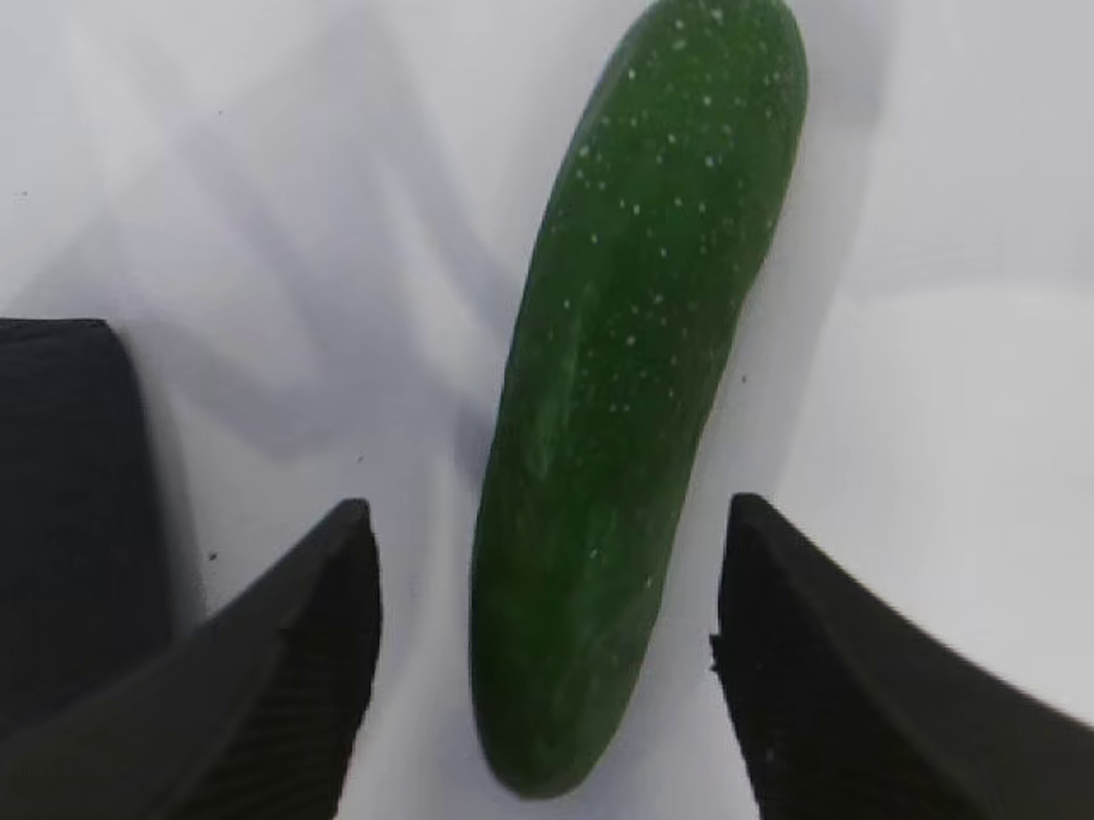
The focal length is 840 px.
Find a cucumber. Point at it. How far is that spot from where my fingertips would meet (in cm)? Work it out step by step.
Where the fingertips would meet: at (542, 555), depth: about 12.1 cm
Cucumber: at (633, 393), depth: about 16.5 cm
Ahead = object depth - fingertip depth = 16.5 - 12.1 = 4.4 cm
Right of the fingertips: about 1.7 cm
Down from the fingertips: about -2.3 cm
Total distance = sqrt(ahead^2 + right^2 + down^2) = sqrt(4.4^2 + 1.7^2 + (-2.3)^2) = 5.2 cm
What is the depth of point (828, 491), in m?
0.188
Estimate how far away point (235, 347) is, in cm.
25.7
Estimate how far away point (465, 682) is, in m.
0.228
